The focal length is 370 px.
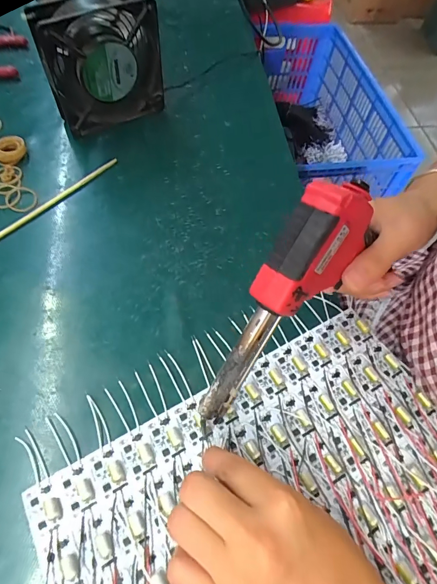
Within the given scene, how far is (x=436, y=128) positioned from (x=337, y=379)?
6.311ft

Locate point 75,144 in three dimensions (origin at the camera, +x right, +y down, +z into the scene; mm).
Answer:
(-165, -170, 418)

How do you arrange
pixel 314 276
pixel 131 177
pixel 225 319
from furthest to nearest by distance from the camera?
pixel 131 177
pixel 225 319
pixel 314 276

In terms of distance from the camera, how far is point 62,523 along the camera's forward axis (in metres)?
0.242

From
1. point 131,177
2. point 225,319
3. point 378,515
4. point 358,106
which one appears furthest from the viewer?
point 358,106

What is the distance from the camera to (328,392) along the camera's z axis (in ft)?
0.965

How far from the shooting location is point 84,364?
294 mm

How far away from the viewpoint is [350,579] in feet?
0.599

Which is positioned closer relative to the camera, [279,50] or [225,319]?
[225,319]

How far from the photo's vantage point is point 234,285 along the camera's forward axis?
0.340 m

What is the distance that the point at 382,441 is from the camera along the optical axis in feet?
0.907

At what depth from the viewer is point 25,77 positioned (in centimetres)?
47.3

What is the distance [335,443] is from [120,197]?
0.991 ft

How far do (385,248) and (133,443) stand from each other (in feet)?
0.732

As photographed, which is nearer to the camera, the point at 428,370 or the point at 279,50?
the point at 428,370

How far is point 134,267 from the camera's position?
1.132 feet

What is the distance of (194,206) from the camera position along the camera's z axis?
38.2 centimetres

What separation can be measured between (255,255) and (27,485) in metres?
0.257

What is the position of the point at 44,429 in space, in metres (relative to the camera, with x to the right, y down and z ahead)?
(-0.129, 0.101, 0.270)

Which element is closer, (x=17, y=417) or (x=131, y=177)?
(x=17, y=417)

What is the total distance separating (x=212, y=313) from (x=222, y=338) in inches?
1.00

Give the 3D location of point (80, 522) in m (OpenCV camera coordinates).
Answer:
(-0.091, 0.152, 0.243)

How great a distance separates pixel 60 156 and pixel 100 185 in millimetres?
71
